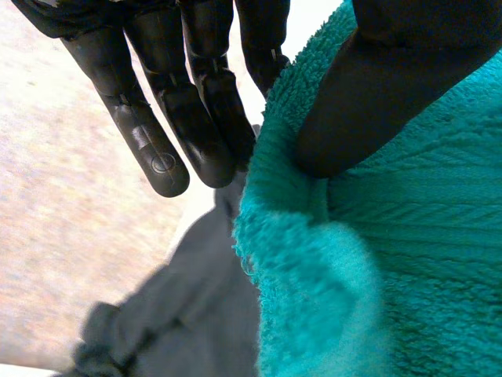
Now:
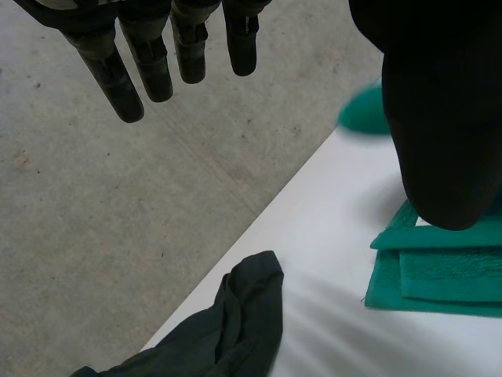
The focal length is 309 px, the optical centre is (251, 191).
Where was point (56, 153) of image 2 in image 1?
out of view
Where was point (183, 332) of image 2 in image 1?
[190, 239]
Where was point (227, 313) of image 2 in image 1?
[229, 202]
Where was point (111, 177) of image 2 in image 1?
[48, 110]
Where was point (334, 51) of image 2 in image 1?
out of view
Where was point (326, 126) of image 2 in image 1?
out of view
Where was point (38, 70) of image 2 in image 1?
out of view
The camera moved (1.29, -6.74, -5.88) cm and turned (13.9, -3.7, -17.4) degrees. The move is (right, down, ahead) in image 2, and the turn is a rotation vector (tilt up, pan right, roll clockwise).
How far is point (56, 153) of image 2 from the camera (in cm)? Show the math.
In image 1: out of view, so can't triangulate
Estimated depth ≈ 57.4 cm
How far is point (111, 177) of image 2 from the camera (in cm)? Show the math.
In image 1: (48, 110)
Lens distortion: small
Corrected for the turn = (48, 110) rotated by (-13.9, 3.7, 17.4) degrees = (104, 138)
Parallax in y = 138 - 177 = -39 px
Pixels from centre = 138 - 191 = -53 px
Depth = (focal length · move down - pixels from centre · move ahead) / parallax = (309 · (-6.74) - (-53) · (-5.88)) / (-39) = (-2082.66 - 311.64) / (-39) = -2394.3 / (-39) = 61.4 cm
